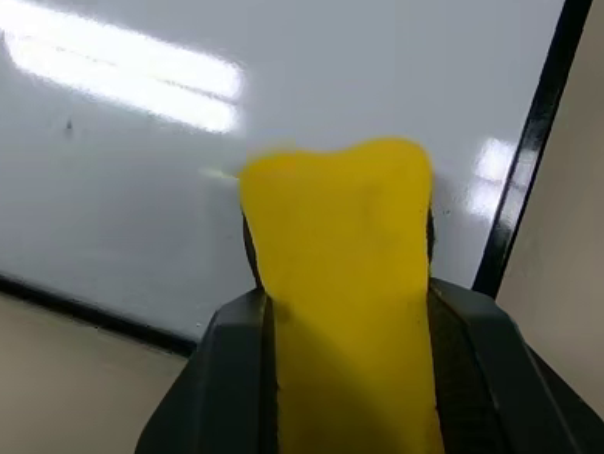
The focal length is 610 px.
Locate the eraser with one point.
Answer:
(349, 329)

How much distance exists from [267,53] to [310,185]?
0.123 ft

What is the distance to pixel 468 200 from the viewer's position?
0.123 m

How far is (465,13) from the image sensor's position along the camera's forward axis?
12.5cm

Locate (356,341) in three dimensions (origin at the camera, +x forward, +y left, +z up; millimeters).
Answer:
(90, -8, -17)

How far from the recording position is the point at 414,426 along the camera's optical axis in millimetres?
87

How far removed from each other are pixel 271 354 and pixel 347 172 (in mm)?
37

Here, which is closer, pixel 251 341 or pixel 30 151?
pixel 251 341

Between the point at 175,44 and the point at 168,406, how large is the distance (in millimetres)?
82

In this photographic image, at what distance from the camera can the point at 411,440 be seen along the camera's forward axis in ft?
0.284

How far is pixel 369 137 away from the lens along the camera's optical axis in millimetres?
125

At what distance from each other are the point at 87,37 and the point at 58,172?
0.029 meters

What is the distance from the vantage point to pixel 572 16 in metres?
0.124

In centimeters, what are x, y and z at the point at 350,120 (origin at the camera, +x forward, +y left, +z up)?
(12.5, -1.0, 2.2)

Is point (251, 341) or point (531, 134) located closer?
point (251, 341)

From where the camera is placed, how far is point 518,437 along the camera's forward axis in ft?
0.208

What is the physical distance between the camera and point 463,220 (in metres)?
0.123
